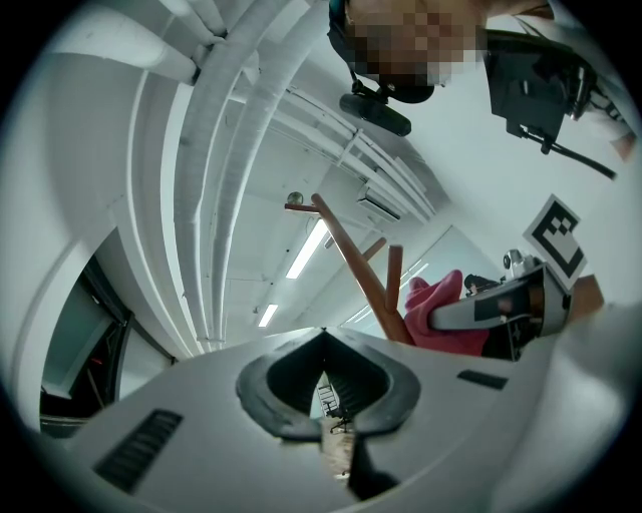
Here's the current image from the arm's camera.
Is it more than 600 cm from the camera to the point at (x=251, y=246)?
no
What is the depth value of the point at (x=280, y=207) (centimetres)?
206.7 cm
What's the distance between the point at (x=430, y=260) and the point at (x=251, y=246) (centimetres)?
303.3 cm
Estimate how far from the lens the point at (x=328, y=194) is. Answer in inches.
84.7 in
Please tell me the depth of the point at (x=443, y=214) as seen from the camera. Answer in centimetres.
211.8 cm
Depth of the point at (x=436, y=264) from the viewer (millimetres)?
2174 mm
